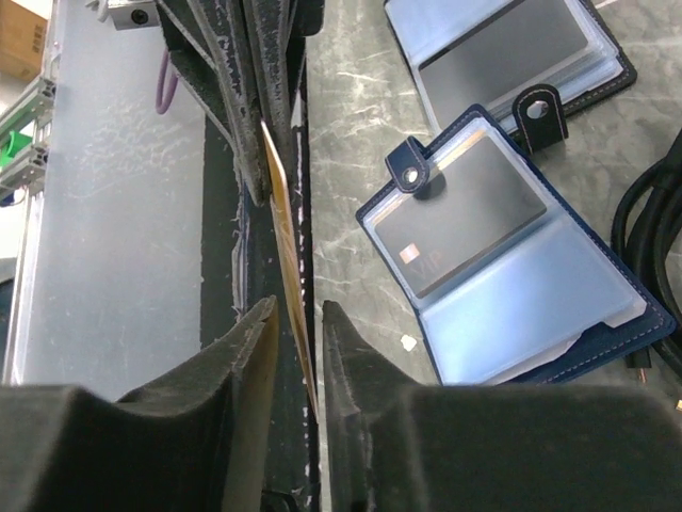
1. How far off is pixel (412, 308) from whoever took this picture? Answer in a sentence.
From the viewpoint of this photo, pixel (412, 308) is 0.291 m away.
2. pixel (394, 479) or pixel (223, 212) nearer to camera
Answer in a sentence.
When pixel (394, 479) and pixel (223, 212) are compared by distance to the camera, the closer is pixel (394, 479).
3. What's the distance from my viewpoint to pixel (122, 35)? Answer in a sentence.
From the viewpoint of this photo, pixel (122, 35) is 0.599 m away.
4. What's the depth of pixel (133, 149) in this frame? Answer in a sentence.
The z-distance from the camera to pixel (133, 149) is 0.524 m.
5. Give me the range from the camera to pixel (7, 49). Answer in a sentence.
The depth of pixel (7, 49) is 2.103 m.
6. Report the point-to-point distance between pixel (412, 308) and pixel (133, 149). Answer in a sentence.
A straight line from pixel (412, 308) to pixel (133, 149) would be 0.400 m long.
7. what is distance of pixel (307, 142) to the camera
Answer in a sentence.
Pixel (307, 142) appears at a camera distance of 0.371 m.
